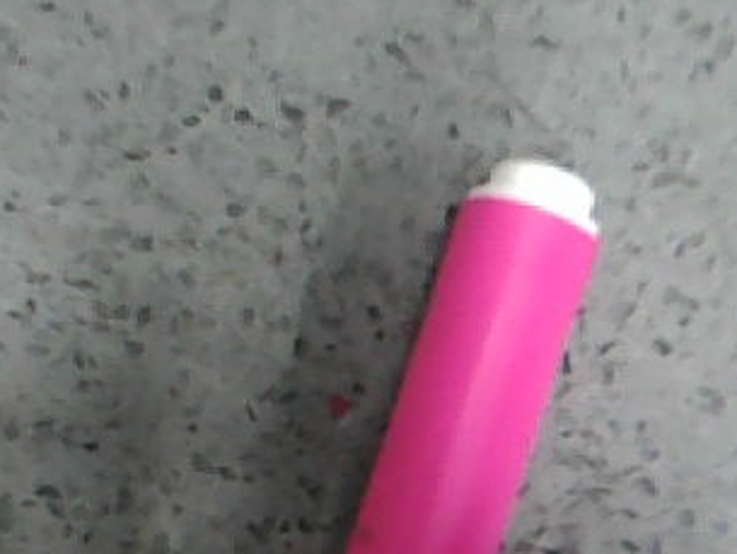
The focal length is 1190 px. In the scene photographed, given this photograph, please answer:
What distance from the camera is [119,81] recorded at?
6.00 inches

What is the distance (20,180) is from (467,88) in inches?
2.27

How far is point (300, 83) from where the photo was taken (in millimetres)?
149

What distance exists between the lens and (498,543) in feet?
0.41

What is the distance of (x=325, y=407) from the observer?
0.14 metres

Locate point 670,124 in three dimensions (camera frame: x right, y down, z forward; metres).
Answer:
(0.035, -0.018, 0.142)

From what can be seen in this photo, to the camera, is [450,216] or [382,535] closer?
[382,535]

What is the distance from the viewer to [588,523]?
0.443ft

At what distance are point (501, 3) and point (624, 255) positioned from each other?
3.4 centimetres

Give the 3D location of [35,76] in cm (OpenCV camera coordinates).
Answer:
(-4.3, -2.6, 15.4)

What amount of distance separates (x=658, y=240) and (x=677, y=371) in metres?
0.01

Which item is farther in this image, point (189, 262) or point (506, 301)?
point (189, 262)

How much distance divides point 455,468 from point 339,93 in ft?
0.17

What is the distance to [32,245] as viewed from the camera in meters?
0.15

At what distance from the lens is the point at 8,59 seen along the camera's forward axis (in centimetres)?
15.5

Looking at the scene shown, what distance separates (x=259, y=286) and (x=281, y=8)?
3.5 centimetres

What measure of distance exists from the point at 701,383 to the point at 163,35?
7.9 centimetres

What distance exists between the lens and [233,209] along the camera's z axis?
0.15 metres

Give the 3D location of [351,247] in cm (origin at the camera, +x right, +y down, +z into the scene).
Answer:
(-0.2, -0.3, 14.4)

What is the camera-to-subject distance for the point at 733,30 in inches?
5.62

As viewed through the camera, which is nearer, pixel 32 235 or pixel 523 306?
pixel 523 306
